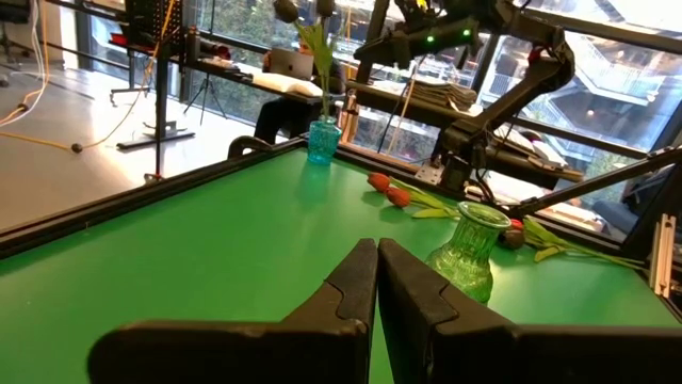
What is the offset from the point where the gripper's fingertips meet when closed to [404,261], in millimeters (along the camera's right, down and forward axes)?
(5, -3, -23)

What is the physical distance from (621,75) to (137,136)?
4286 mm

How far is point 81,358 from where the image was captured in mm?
253

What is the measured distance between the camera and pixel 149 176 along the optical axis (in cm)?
260.3

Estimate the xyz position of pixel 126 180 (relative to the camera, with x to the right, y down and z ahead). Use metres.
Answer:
(-1.569, -0.111, 2.463)

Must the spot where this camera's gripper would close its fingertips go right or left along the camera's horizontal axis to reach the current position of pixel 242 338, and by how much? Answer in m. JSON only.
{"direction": "left", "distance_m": 0.020}

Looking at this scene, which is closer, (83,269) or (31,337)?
(31,337)

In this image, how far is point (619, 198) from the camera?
95.75 inches

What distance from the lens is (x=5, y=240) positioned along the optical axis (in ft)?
1.050

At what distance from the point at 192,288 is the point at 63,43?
527.9cm

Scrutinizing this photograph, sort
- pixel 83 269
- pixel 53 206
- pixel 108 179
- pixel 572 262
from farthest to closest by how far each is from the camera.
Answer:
pixel 108 179, pixel 53 206, pixel 572 262, pixel 83 269

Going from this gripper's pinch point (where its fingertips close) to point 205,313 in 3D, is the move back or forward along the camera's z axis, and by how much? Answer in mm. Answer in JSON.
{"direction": "forward", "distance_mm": 210}

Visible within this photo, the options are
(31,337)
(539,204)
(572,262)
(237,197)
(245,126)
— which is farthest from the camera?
(245,126)

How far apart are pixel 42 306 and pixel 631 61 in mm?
3856

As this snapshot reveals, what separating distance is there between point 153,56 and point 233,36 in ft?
5.184

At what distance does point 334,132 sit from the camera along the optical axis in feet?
2.401

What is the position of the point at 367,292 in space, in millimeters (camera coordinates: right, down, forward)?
(5, 19, 69)

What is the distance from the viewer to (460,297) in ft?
0.222

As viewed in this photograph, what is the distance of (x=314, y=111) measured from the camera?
2.486m

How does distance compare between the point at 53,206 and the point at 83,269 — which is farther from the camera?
the point at 53,206

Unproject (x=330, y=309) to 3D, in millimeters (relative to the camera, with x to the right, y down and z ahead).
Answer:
(-2, 20, 62)

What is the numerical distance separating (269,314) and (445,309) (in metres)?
0.306

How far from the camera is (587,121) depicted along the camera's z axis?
3016 mm

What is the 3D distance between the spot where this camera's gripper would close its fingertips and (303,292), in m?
0.288

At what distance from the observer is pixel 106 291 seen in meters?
0.314
